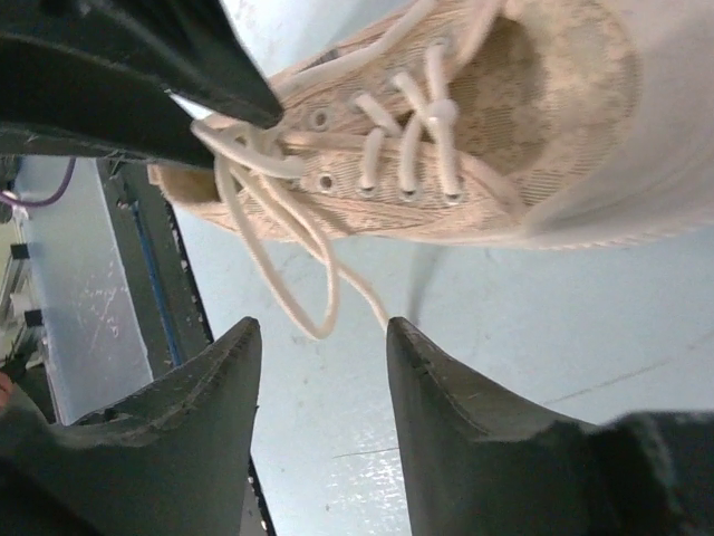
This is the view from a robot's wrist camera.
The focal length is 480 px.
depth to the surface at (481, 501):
6.5 cm
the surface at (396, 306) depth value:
24.6 cm
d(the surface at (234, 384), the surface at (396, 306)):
14.5 cm
